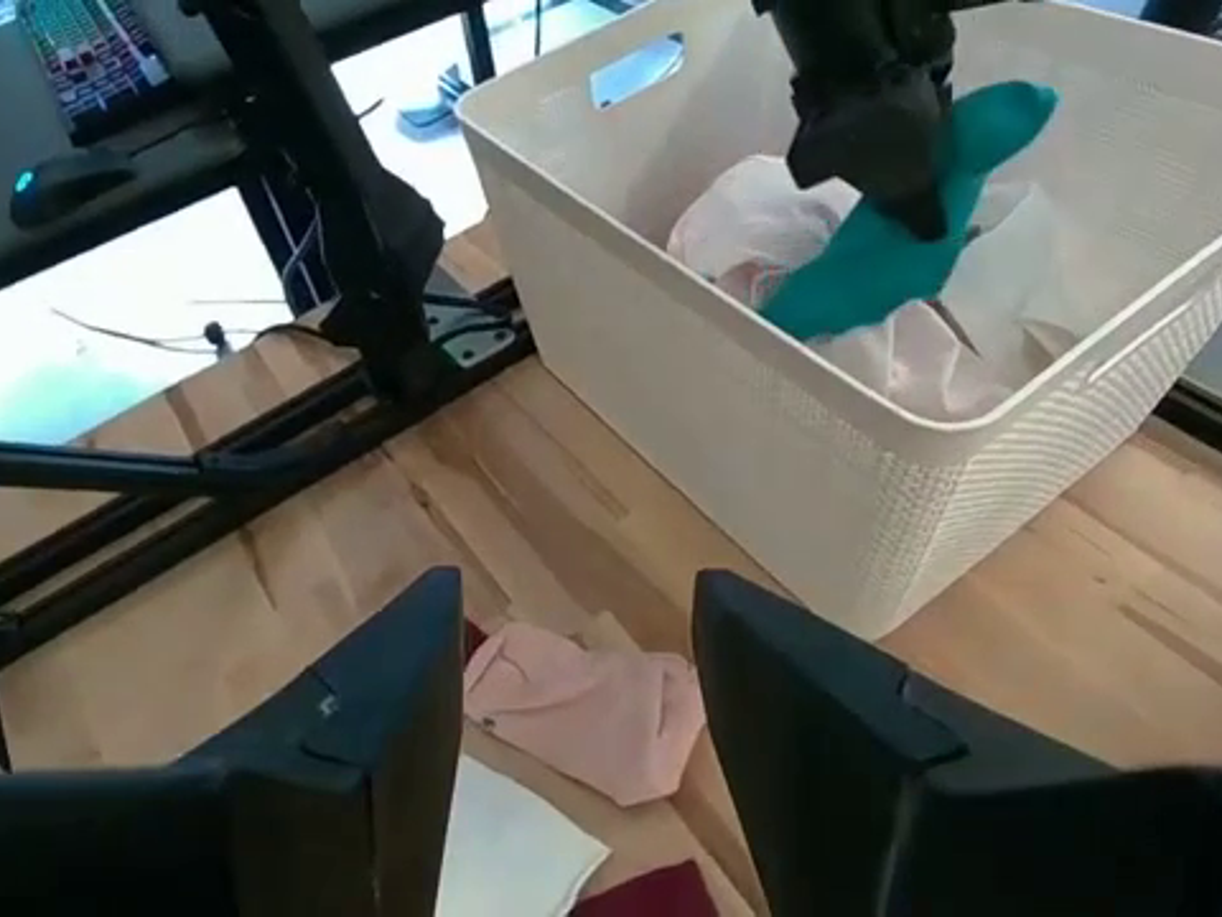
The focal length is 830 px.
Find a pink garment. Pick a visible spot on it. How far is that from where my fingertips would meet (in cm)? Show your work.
Where the fingertips would meet: pixel (600, 600), depth ≈ 10.9 cm
Pink garment: pixel (596, 711), depth ≈ 46.4 cm
Ahead = object depth - fingertip depth = 46.4 - 10.9 = 35.5 cm
Right of the fingertips ≈ 3.2 cm
Down from the fingertips ≈ 12.3 cm
Total distance = √(ahead² + right² + down²) = √(35.5² + 3.2² + 12.3²) = 37.7 cm
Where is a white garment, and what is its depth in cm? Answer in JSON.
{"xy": [523, 857], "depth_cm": 41.5}
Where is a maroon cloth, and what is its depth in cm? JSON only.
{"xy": [670, 880], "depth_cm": 41.2}
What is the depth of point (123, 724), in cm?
51.9
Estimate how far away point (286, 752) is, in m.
0.060
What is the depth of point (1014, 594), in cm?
47.4
